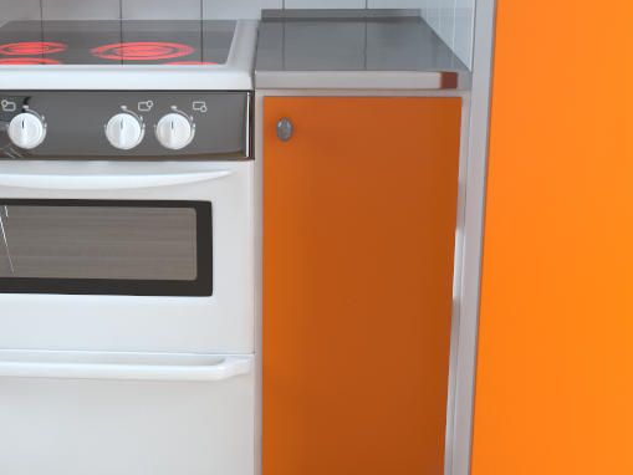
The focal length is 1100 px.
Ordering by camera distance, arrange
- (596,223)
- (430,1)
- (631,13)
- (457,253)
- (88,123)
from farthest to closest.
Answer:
(430,1) > (457,253) > (88,123) > (596,223) > (631,13)

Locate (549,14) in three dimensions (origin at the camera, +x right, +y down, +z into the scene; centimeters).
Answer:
(33, -32, 158)

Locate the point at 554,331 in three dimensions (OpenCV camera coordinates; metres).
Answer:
(0.35, 0.14, 1.74)

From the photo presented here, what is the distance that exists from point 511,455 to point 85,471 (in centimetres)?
80

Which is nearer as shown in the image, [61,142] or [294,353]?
[61,142]

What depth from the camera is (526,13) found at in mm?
1582

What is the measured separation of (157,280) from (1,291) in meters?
0.29

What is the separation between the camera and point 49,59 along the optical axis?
6.38 feet

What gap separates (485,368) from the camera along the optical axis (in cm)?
176

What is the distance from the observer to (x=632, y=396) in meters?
1.76

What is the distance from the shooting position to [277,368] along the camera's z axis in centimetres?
204

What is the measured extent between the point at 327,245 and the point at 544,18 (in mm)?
581

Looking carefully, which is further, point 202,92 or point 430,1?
point 430,1

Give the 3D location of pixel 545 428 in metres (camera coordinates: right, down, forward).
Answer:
(0.35, 0.29, 1.79)

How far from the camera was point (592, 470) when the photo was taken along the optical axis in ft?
5.94

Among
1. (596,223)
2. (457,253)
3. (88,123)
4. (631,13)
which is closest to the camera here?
(631,13)

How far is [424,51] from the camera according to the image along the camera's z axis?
6.69 ft

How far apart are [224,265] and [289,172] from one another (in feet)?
0.68

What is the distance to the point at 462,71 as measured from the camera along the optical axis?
187 cm

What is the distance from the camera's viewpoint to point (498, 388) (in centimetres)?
177

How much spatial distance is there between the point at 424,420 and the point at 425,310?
0.71ft

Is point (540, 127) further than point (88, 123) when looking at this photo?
No

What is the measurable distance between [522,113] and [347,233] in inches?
17.3
